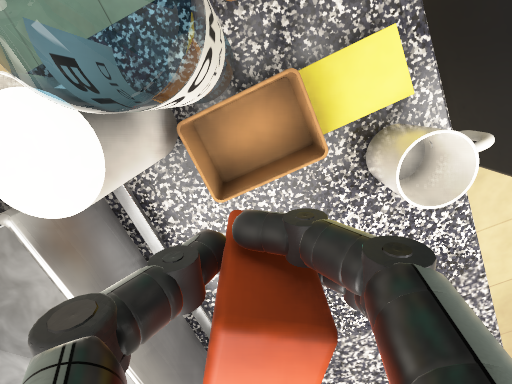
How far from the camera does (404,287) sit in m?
0.060

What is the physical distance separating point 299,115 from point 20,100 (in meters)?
0.277

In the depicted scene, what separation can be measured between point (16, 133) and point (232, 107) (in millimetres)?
226

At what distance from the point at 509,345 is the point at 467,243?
6.207 feet

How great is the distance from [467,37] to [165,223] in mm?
719

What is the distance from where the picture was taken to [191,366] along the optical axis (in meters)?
0.429

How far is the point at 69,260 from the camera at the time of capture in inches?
11.91

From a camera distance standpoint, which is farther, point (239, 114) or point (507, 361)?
point (239, 114)

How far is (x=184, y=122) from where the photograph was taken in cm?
29.6

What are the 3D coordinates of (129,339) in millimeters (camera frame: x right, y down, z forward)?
(-35, 41, 79)

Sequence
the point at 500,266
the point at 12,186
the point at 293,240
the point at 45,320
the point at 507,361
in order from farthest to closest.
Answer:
the point at 500,266 > the point at 12,186 > the point at 293,240 > the point at 45,320 > the point at 507,361

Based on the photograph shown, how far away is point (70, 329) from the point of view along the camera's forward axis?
0.071 metres

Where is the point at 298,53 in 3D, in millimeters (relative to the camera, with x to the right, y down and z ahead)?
(52, -168, 343)

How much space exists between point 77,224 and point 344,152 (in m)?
0.345

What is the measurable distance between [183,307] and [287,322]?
3.8 cm

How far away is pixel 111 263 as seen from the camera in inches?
14.15

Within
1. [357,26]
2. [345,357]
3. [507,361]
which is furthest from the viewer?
[345,357]

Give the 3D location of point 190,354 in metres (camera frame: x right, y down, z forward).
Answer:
(-0.102, 0.252, 0.439)

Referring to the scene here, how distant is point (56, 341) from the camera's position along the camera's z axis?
0.068m

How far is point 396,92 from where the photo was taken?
0.329 meters

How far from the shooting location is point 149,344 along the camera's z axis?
0.364 m
